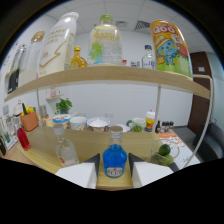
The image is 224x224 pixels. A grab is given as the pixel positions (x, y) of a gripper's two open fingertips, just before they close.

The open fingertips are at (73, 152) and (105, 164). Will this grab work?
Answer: No

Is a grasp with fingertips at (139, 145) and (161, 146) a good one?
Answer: No

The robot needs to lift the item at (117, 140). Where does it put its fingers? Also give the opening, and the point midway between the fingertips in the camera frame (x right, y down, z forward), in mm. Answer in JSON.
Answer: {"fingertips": [[104, 136], [129, 157]], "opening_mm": 64, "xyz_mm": [4, 50, 126]}

